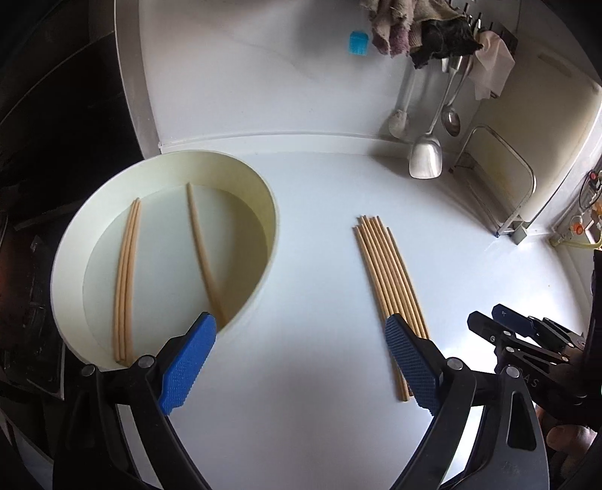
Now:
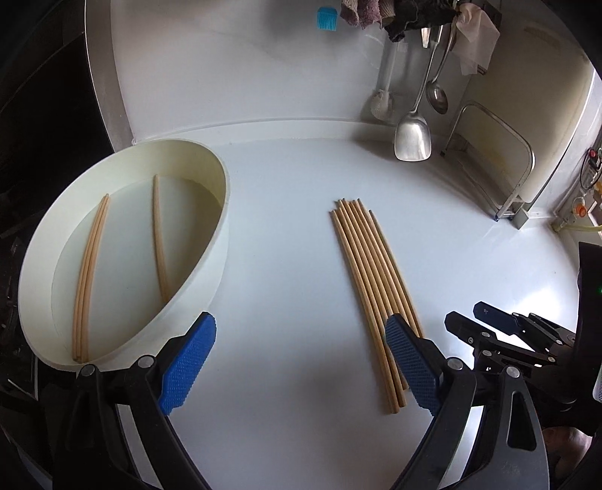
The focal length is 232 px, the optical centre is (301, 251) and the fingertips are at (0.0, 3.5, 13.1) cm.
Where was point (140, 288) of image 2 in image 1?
[185, 295]
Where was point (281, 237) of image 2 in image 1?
[311, 250]
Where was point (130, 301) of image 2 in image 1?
[177, 307]
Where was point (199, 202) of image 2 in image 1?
[237, 214]
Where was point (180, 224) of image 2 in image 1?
[219, 234]
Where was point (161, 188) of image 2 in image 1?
[196, 197]
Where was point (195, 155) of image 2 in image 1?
[230, 168]
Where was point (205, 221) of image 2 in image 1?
[247, 233]
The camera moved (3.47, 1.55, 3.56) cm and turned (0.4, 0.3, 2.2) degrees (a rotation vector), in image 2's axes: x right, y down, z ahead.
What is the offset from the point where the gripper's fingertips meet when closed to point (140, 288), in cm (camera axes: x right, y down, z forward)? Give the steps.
Same point in image 1: (185, 295)
Lens distortion: too large to triangulate
Estimated depth ≈ 18.2 cm
Right of the camera ≈ -15.5 cm
Down from the camera ≈ 3.5 cm
From the fingertips = (right, down, depth) - fingertips = (-15.5, 3.5, 18.2) - (0.0, 3.5, 13.1) = (-15.5, 0.0, 5.1) cm
If I closed now, would that point be between the fingertips? no
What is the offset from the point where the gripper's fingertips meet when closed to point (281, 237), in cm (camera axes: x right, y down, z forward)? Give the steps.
Same point in image 1: (311, 250)
Lens distortion: small
With the camera's turn undone = (311, 250) rotated by (-0.4, -0.3, -2.2) degrees = (310, 251)
Disparity in x = 310 - 281 = 29 px
Pixels from centre = 310 - 301 = 9 px
Depth = (focal length · move right - pixels from centre · move ahead) / disparity = (232 · 3.47 - 9 · 3.56) / 29 = (805.04 - 32.04) / 29 = 773 / 29 = 26.7 cm
Right of the camera = (x - centre x) · depth / focal length = (281 - 301) · 26.7 / 232 = -2.3 cm
Down from the camera = (y - centre y) · depth / focal length = (237 - 251) · 26.7 / 232 = -1.6 cm
From the fingertips = (right, down, depth) - fingertips = (-2.3, -1.6, 26.7) - (0.0, 3.5, 13.1) = (-2.3, -5.1, 13.6) cm
If I closed now, would that point be between the fingertips? no
